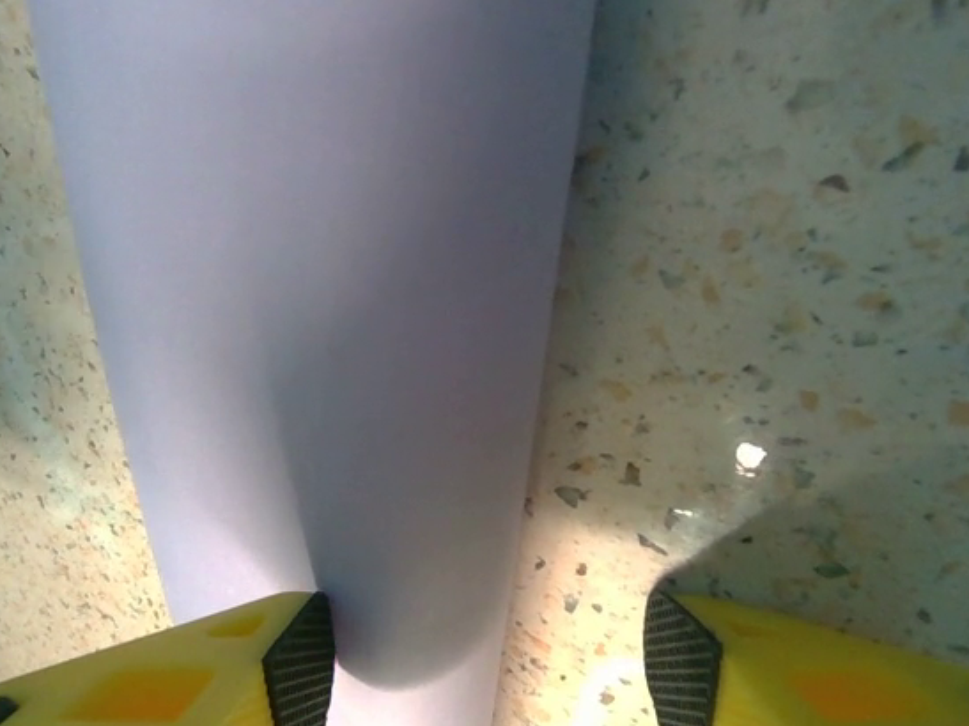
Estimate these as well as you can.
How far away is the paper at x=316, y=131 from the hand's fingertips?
It measures 6.6 cm.

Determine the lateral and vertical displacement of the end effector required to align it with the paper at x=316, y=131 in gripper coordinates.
The gripper should go 1.8 cm left and 6.3 cm up.

